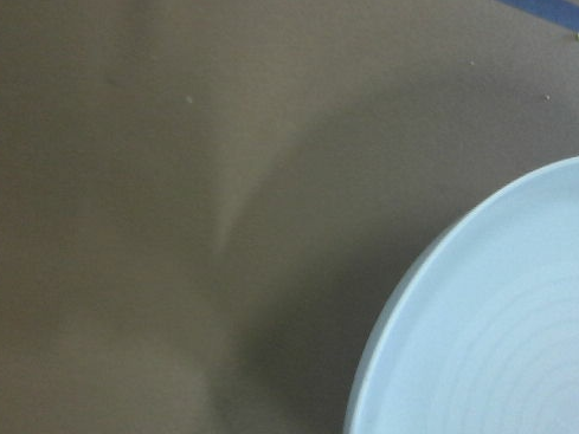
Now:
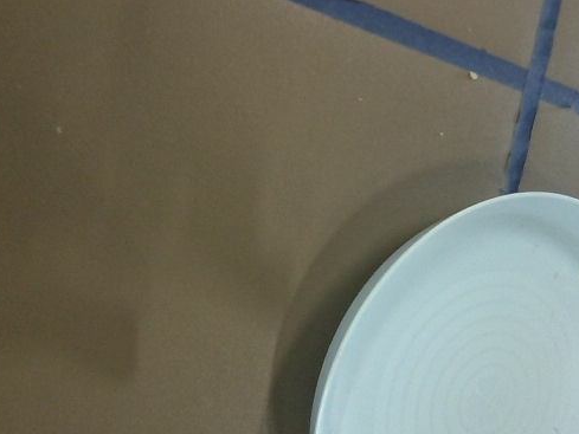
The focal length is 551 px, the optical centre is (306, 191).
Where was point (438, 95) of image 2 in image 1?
[546, 57]
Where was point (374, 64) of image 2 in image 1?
[487, 27]
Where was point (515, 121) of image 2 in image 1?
out of view
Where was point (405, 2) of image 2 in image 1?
out of view
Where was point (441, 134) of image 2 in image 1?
[547, 97]
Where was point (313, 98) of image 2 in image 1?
[428, 63]
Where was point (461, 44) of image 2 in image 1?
[570, 5]
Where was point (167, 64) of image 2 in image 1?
[294, 31]
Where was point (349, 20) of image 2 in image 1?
out of view
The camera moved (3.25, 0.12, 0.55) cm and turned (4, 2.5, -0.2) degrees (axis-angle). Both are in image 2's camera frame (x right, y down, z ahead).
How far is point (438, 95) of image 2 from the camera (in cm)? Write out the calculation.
Match in image 1: (546, 57)
Lens distortion: small
Corrected for the turn = (546, 57) rotated by (-4, -2.5, 0.2) degrees = (515, 100)
Parallax in x = 515 − 438 = 77 px
Pixels from centre = 515 − 306 = 209 px
Depth = (focal length × move right − pixels from centre × move ahead) / parallax = (551 × 3.25 − 209 × 0.55) / 77 = (1790.75 − 114.95) / 77 = 1675.8 / 77 = 21.8 cm
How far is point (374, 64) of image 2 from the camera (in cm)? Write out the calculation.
Match in image 1: (487, 27)
Lens distortion: small
Corrected for the turn = (487, 27) rotated by (-4, -2.5, 0.2) degrees = (458, 71)
Parallax in x = 458 − 374 = 84 px
Pixels from centre = 458 − 306 = 152 px
Depth = (focal length × move right − pixels from centre × move ahead) / parallax = (551 × 3.25 − 152 × 0.55) / 84 = (1790.75 − 83.6) / 84 = 1707.15 / 84 = 20.3 cm
